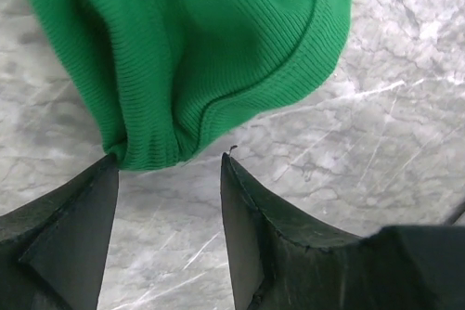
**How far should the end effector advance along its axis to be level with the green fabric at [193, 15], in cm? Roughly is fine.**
3cm

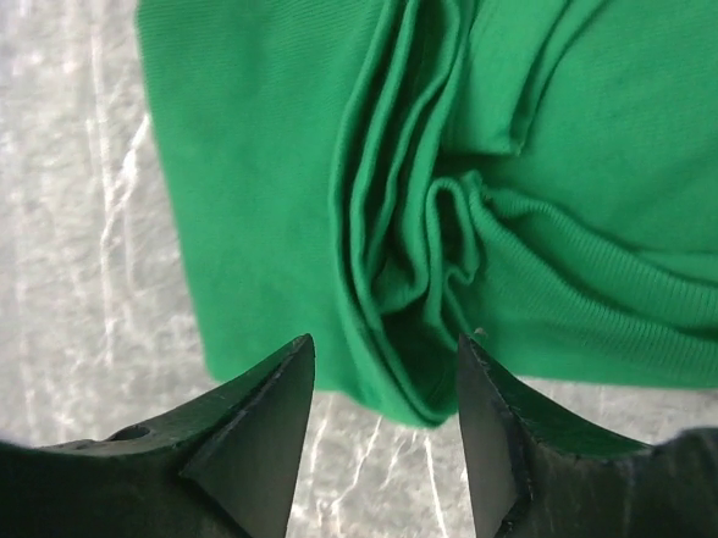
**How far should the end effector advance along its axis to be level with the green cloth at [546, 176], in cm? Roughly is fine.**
5cm

